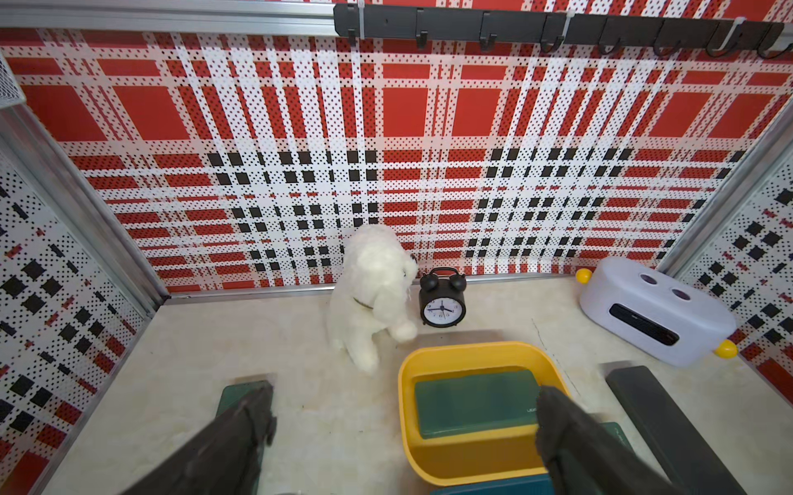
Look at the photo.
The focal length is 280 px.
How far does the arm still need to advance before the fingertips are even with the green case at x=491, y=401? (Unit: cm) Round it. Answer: 21 cm
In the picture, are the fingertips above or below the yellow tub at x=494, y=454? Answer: Above
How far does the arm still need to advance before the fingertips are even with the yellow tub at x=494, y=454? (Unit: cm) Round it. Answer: 16 cm
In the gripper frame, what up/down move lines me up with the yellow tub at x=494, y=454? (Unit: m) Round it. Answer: 0.33 m down
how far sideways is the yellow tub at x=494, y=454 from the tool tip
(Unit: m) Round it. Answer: 0.13 m to the right
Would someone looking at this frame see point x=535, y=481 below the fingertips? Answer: Yes
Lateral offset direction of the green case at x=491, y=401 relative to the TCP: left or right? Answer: Right
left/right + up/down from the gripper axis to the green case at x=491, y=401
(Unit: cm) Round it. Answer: 14 cm to the right / 30 cm down
